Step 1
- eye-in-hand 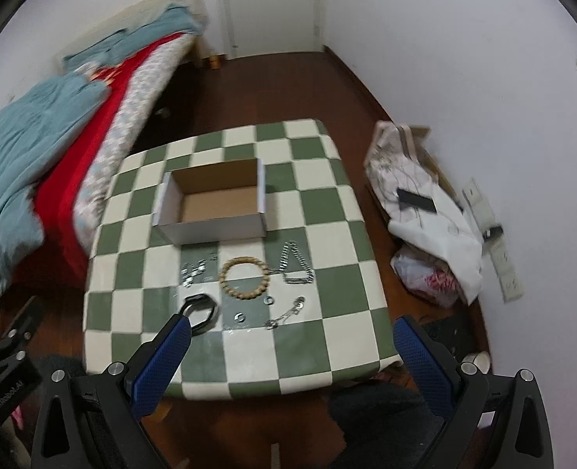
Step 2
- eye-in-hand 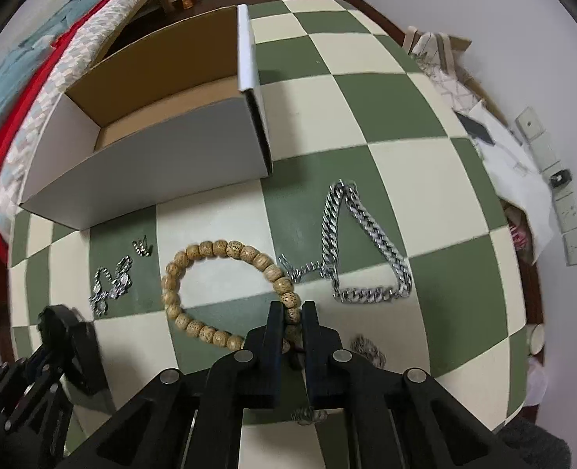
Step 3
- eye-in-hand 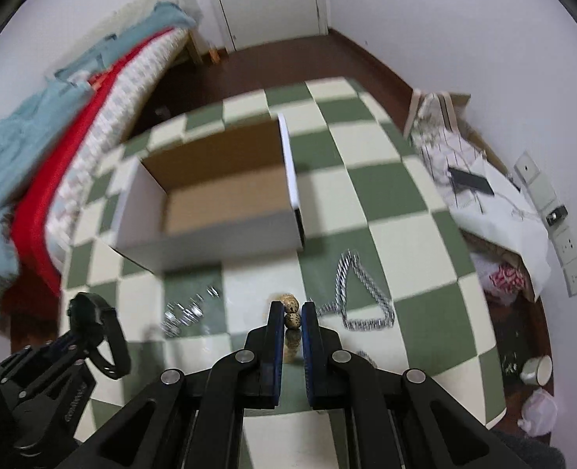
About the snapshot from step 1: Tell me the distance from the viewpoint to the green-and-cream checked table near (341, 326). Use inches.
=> 13.4 inches
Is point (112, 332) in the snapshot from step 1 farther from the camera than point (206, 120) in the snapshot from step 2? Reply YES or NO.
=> YES
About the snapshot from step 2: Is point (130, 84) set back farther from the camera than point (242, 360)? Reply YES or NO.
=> YES
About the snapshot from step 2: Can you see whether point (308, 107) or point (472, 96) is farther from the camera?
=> Point (472, 96)
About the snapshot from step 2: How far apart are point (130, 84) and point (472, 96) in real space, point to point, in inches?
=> 31.9 inches
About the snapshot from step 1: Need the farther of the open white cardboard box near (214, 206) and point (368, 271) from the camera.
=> The open white cardboard box near (214, 206)
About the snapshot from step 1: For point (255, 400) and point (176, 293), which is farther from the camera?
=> Point (255, 400)
